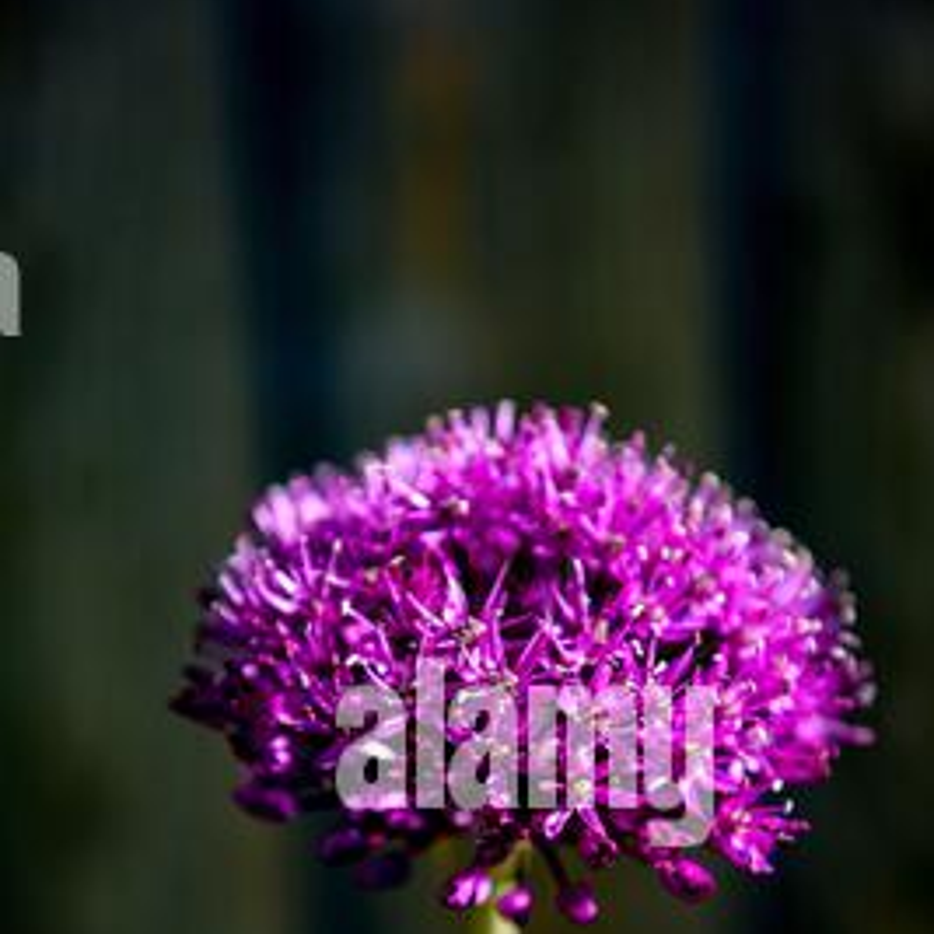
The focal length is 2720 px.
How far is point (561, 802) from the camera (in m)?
0.312
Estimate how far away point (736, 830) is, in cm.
32.4
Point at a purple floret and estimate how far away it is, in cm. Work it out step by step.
Location: (526, 613)
Edges: (204, 613), (869, 669)
Size in the image = √((869 - 204)² + (669 - 613)²) = 667 px
True size ≈ 8.2 cm
Distance from the camera = focal length · true size / size in the image = 2720 · 8.2 / 667 = 33.4 cm
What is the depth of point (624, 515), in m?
0.338
